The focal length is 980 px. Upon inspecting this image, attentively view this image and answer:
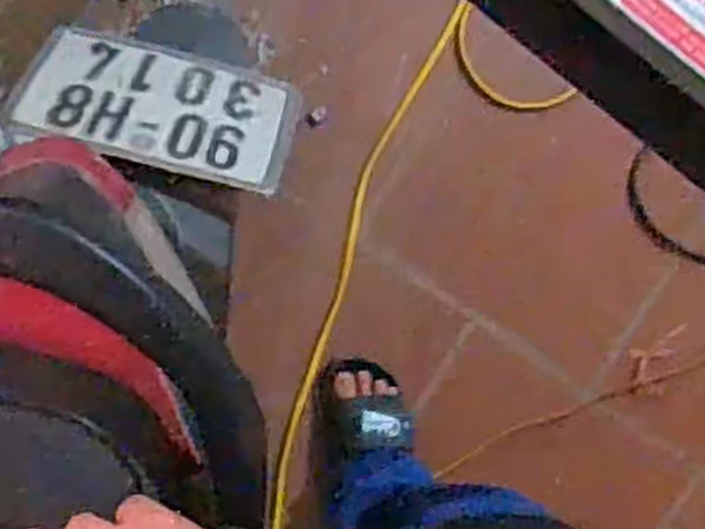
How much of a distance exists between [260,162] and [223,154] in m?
0.03

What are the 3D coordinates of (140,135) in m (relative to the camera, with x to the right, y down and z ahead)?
(-0.147, -0.089, 0.686)

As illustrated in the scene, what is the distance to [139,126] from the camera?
693 mm

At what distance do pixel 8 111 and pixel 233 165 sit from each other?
158 mm

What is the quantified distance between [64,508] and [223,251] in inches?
9.89

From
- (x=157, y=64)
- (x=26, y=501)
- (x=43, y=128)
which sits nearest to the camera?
(x=26, y=501)

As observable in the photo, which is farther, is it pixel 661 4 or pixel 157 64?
pixel 157 64

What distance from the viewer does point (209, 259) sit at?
67.4 centimetres

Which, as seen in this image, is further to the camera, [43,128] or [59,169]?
[43,128]

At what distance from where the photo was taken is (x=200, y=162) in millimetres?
683

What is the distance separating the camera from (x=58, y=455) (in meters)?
0.47

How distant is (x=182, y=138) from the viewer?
69.5cm

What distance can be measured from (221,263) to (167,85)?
152 mm

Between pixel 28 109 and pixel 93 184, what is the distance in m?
0.24

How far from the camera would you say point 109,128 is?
68.8cm

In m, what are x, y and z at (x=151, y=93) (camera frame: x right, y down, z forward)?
(-0.147, -0.124, 0.724)

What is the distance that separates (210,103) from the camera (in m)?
0.73

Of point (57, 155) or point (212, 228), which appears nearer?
point (57, 155)

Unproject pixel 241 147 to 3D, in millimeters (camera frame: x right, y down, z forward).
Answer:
(-79, -83, 703)

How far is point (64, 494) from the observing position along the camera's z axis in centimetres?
46.5

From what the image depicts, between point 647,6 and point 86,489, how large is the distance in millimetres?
351

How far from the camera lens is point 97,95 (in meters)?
0.71

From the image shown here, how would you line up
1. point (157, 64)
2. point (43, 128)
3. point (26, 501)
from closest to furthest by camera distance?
point (26, 501) → point (43, 128) → point (157, 64)
